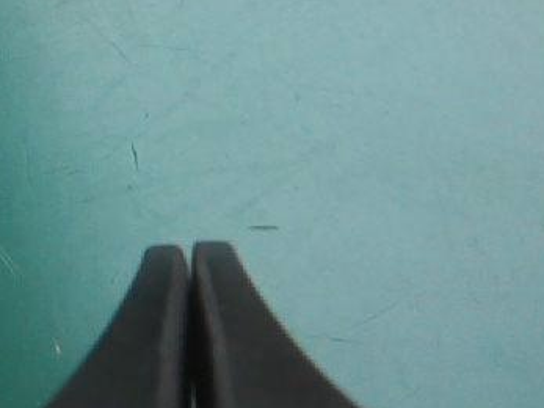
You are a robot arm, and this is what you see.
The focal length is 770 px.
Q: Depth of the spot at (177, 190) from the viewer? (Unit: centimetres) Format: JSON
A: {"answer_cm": 26.6}
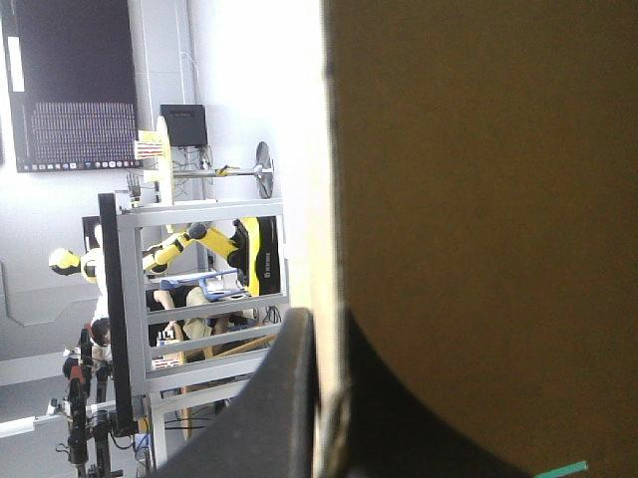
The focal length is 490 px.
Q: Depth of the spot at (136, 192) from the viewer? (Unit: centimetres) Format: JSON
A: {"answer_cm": 460.2}
